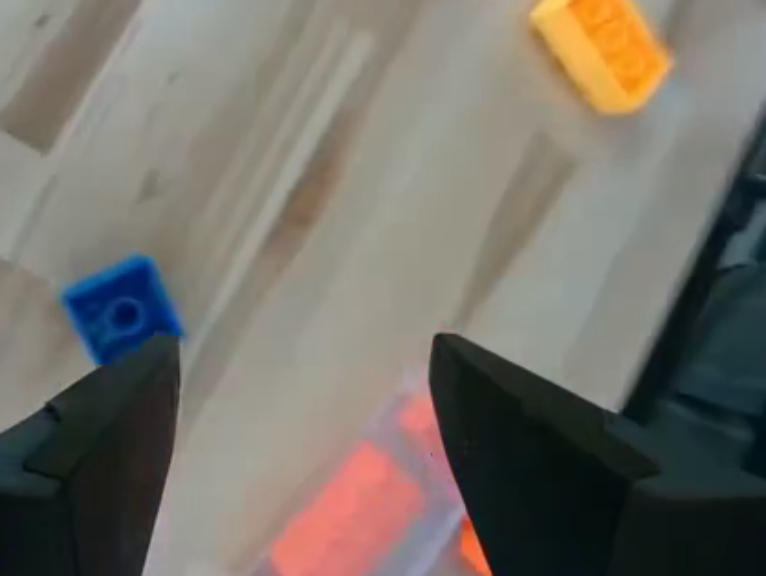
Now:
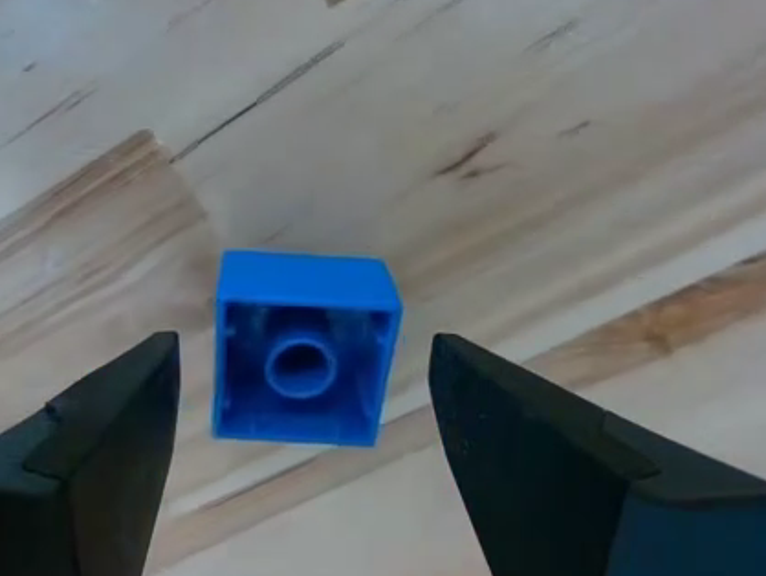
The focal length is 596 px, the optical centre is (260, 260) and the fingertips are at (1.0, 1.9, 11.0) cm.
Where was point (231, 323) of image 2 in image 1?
[79, 312]
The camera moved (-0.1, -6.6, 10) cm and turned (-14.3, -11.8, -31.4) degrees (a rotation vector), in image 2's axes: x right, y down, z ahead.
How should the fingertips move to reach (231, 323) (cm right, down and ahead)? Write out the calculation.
Match in image 1: (79, 312)
Lens distortion: small
With the camera's turn undone = (79, 312) rotated by (14.3, 11.8, 31.4) degrees = (238, 101)
Shift in y = 101 - 323 = -222 px
Pixels from centre = 101 - 260 = -159 px
Depth = (focal length * move down - pixels from centre * move ahead) / shift = (596 * (-6.6) - (-159) * 10) / (-222) = (-3933.6 - (-1590)) / (-222) = -2343.6 / (-222) = 10.6 cm
Right of the camera = (x - centre x) * depth / focal length = (231 - 260) * 10.6 / 596 = -0.5 cm
Down from the camera = (y - centre y) * depth / focal length = (323 - 260) * 10.6 / 596 = 1.1 cm
From the fingertips = (right, down, depth) - fingertips = (-0.5, 1.1, 10.6) - (1.0, 1.9, 11.0) = (-1.5, -0.8, -0.4) cm
If I closed now, would that point be between the fingertips? yes
